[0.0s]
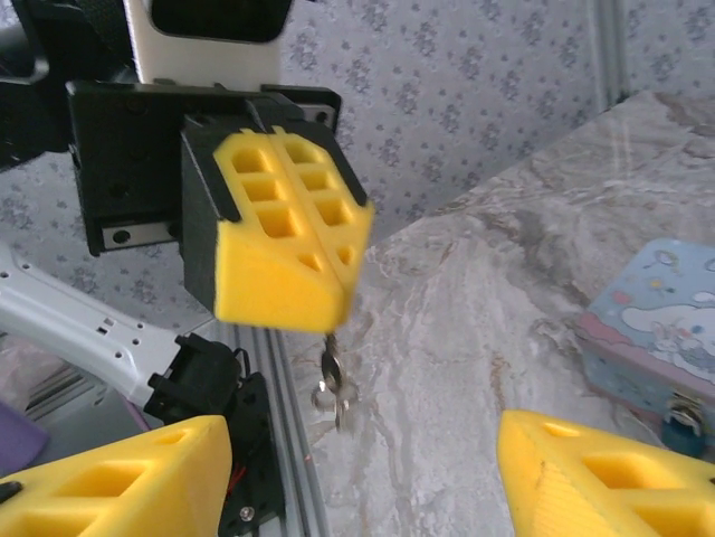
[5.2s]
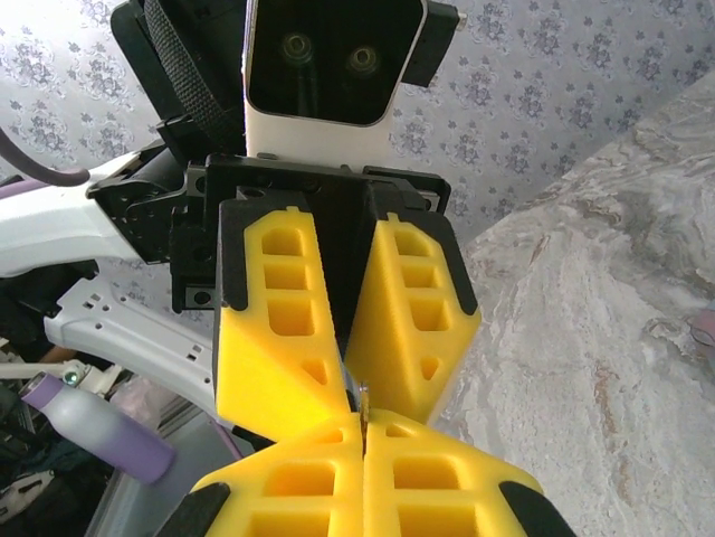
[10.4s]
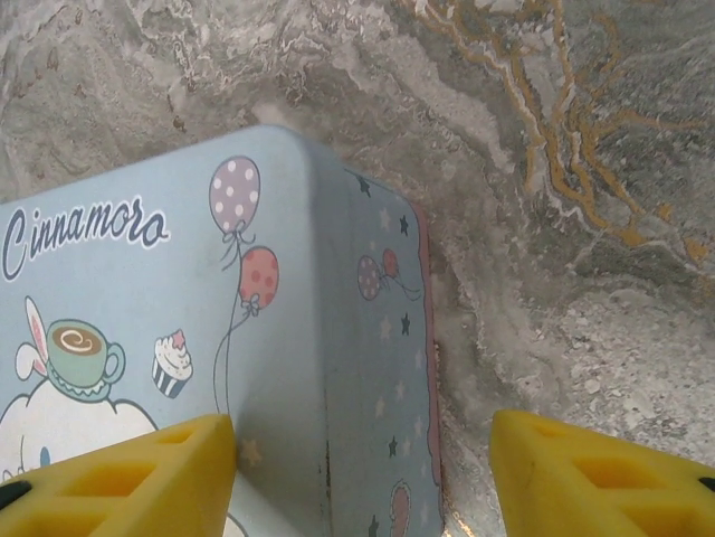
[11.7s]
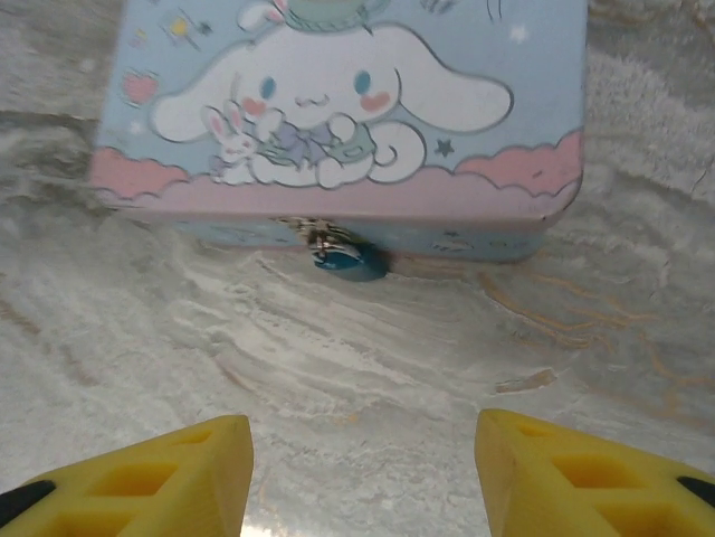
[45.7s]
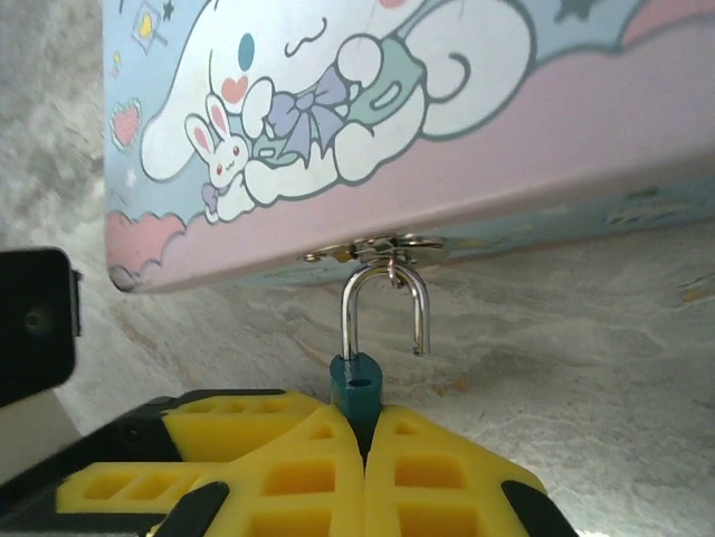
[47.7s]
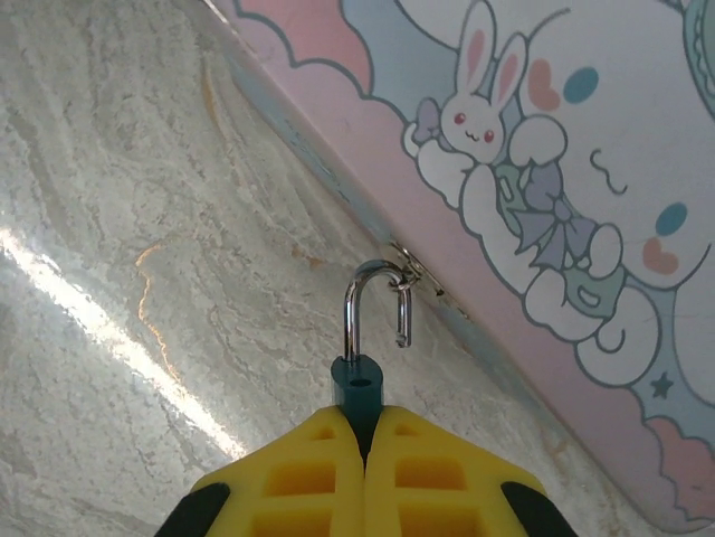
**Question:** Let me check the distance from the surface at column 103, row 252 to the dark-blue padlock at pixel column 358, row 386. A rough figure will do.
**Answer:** about 4 inches

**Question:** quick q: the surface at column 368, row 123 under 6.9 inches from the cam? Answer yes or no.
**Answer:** yes

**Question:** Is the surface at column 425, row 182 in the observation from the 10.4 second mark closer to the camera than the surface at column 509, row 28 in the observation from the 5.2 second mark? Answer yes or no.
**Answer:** yes

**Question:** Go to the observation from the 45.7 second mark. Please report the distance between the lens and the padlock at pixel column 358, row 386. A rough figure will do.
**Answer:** about 3 inches

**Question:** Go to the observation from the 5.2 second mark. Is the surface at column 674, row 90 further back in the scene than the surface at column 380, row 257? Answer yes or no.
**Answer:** yes

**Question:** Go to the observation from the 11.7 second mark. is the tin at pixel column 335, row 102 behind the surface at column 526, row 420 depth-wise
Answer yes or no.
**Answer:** yes

